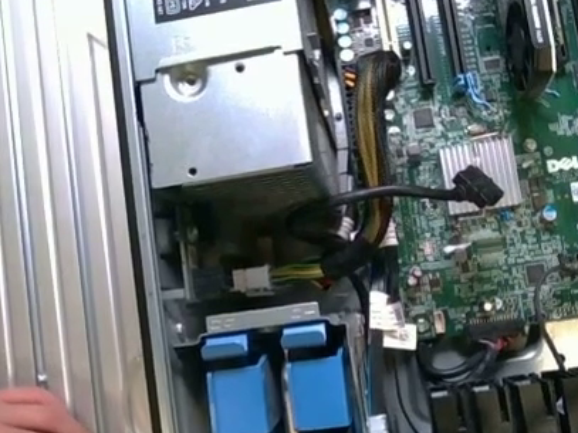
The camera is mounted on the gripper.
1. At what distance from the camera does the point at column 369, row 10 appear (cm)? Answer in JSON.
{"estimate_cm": 36.7}
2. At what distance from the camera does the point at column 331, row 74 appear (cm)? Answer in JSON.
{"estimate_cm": 37.9}
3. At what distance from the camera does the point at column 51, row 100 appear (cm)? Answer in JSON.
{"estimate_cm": 43.0}
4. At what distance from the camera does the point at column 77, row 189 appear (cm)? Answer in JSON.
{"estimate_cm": 41.9}
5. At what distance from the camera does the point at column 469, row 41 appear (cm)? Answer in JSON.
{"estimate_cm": 35.8}
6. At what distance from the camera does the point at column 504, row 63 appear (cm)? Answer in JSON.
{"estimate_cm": 35.3}
